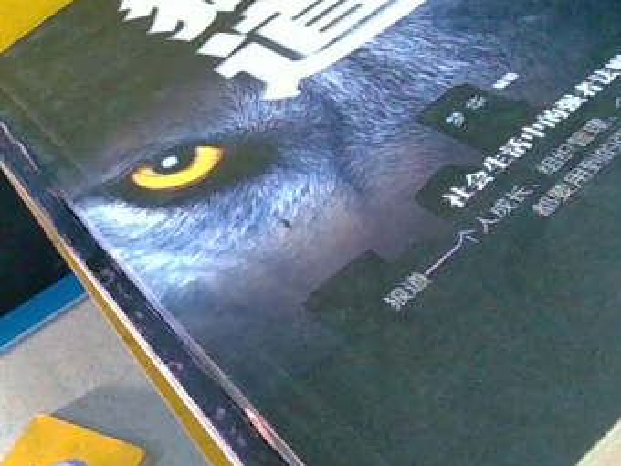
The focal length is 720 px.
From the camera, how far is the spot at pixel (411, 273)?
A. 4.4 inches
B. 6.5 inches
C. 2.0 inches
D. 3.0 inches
A. 4.4 inches
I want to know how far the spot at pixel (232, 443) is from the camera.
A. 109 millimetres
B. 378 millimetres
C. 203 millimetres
A. 109 millimetres
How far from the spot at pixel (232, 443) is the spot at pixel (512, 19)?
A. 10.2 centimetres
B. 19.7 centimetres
A. 10.2 centimetres
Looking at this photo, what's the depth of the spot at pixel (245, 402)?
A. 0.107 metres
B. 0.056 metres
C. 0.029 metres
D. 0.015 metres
A. 0.107 metres
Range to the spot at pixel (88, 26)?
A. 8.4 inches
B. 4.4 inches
A. 8.4 inches
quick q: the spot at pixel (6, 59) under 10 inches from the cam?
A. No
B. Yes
B. Yes
